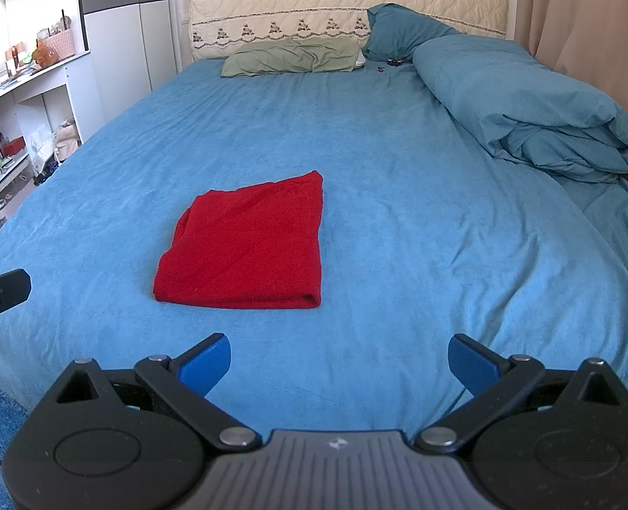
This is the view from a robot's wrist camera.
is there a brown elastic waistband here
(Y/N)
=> N.
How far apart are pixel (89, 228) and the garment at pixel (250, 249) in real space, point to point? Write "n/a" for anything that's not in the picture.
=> About 359 mm.
